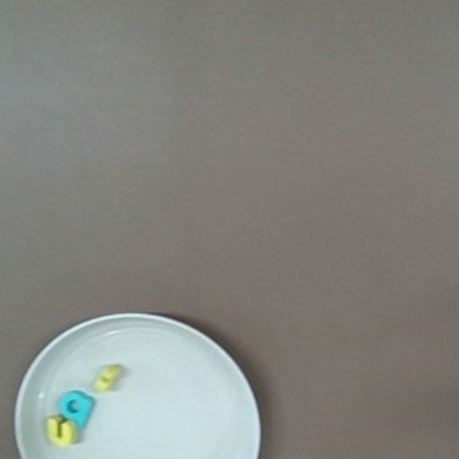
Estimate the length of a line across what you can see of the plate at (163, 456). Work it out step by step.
True size ≈ 19.9 cm
Edges: (16, 427), (260, 427)
Size in pixels = 260 − 16 = 244 px
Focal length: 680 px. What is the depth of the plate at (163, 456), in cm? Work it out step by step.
Depth = focal length × true size ÷ size in pixels = 680 × 19.9 ÷ 244 = 55.5 cm
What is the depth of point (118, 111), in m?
0.518
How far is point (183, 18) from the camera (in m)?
0.504
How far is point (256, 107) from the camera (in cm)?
52.0
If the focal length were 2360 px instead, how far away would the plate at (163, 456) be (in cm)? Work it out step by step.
Depth = focal length × true size ÷ size in pixels = 2360 × 19.9 ÷ 244 = 192.5 cm
